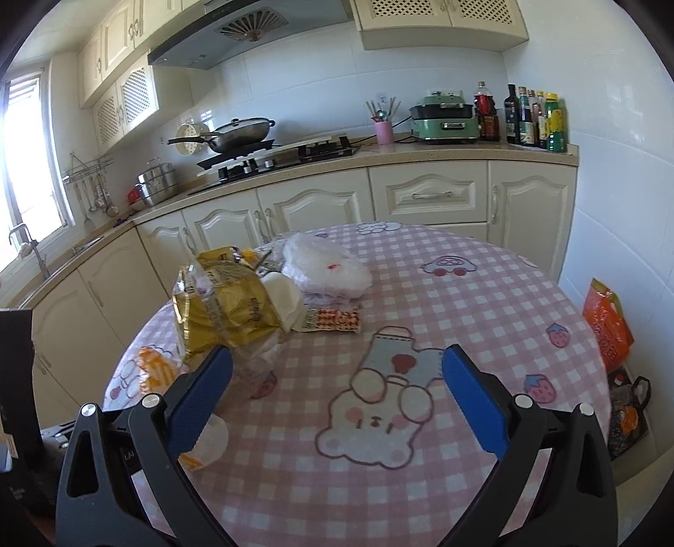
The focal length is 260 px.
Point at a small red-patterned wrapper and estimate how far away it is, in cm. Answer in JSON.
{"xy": [335, 320], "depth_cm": 25.1}
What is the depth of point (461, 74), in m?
0.905
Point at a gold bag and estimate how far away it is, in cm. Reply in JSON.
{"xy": [228, 312], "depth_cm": 18.3}
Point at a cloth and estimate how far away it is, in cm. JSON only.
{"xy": [421, 484], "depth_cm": 11.1}
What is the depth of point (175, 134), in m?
1.310
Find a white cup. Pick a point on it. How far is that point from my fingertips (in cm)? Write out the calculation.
Where the fingertips would meet: pixel (337, 345), depth ≈ 12.9 cm
White cup: pixel (284, 299), depth ≈ 24.6 cm
Ahead = object depth − fingertip depth = 24.6 − 12.9 = 11.7 cm
Right of the fingertips ≈ -5.0 cm
Down from the fingertips ≈ -1.2 cm
Distance = √(ahead² + right² + down²) = √(11.7² + (-5.0)² + (-1.2)²) = 12.8 cm
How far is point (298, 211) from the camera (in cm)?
89.6
